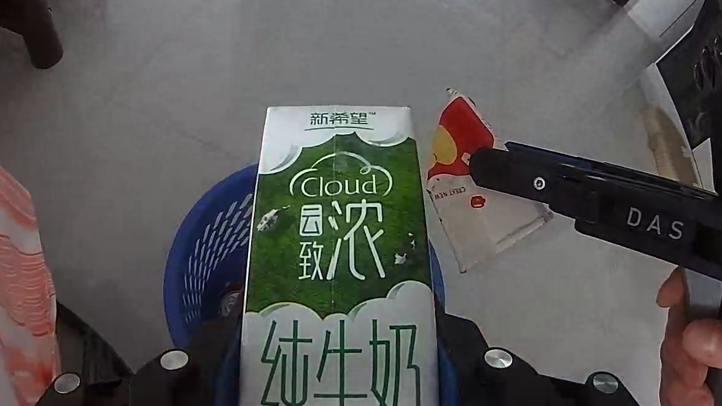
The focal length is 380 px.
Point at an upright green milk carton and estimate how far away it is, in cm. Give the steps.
Pixel: (336, 279)
Endpoints: (243, 318), (433, 314)
Size in pixels = √((433 - 243)² + (318 - 314)²) = 190 px
True size ≈ 4.5 cm
Depth = focal length · true size / size in pixels = 380 · 4.5 / 190 = 9.0 cm
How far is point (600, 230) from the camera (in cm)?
10.0
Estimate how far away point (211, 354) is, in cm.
7.5
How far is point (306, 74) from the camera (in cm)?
75.7
